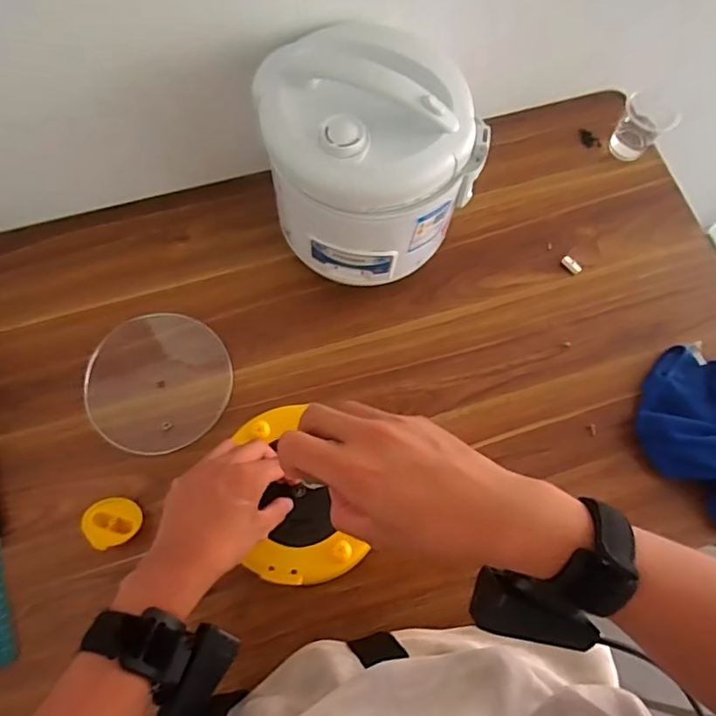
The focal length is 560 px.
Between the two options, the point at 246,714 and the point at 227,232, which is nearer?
the point at 246,714

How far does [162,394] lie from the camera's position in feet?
2.07

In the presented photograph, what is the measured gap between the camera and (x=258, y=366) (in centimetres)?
66.1

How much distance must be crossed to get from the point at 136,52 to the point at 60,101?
0.11 metres

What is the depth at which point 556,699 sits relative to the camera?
33.9 cm

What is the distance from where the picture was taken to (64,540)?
59.8 cm

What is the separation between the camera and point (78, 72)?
2.209ft

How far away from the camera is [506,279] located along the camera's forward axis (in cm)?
71.2

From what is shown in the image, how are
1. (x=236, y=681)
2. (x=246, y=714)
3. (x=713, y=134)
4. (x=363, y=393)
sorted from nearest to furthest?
(x=246, y=714) → (x=236, y=681) → (x=363, y=393) → (x=713, y=134)

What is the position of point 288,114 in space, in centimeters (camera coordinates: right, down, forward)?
(-6.4, -22.3, 51.5)

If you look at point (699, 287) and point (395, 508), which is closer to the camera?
point (395, 508)

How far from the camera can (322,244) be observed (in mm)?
600

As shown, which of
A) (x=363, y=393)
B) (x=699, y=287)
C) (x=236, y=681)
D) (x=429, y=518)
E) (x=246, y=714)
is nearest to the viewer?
(x=429, y=518)

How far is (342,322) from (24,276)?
0.38 metres

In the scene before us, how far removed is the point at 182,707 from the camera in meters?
0.36

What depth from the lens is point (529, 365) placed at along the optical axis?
0.68 meters

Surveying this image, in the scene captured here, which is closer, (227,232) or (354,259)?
(354,259)

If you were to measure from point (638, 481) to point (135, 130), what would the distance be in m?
0.75

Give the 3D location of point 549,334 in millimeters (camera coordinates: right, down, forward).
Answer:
(238, -29, 696)

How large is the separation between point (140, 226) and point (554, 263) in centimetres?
53.3

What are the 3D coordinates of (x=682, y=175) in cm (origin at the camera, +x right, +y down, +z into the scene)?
(91.1, -51.1, 157.4)

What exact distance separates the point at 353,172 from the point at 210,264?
0.26 metres

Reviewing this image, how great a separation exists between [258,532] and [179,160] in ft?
1.76
